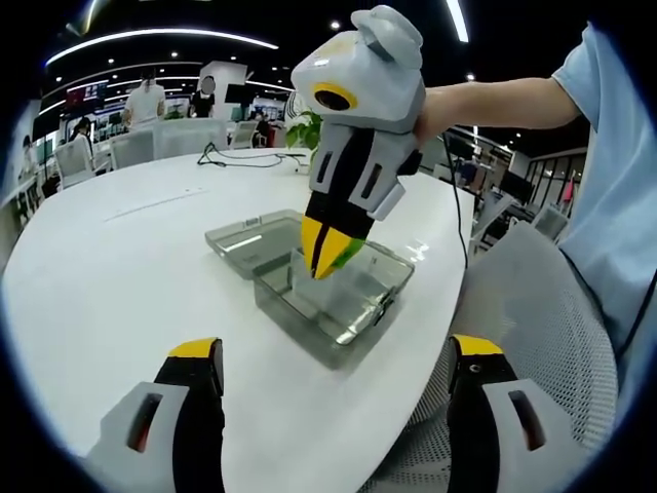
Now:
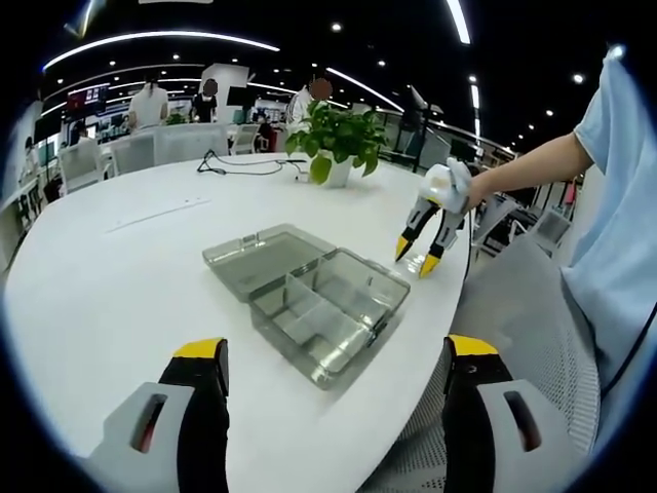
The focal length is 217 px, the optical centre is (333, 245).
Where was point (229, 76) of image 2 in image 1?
[227, 74]
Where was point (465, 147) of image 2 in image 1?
[463, 145]
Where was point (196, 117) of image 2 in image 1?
[194, 114]
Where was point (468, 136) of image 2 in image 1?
[466, 134]
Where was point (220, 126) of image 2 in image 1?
[219, 122]
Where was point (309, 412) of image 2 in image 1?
[317, 391]
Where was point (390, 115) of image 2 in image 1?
hidden
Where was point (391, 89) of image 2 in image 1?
hidden
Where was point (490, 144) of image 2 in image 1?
[487, 142]
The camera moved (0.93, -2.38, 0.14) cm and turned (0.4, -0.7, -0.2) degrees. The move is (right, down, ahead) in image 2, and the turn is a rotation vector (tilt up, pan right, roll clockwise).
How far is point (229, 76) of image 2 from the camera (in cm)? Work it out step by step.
Same point in image 1: (227, 74)
Lens distortion: too large to triangulate
Depth ~ 353.8 cm
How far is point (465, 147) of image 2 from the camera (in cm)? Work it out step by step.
Same point in image 1: (463, 145)
Lens distortion: too large to triangulate
Depth ~ 401.0 cm
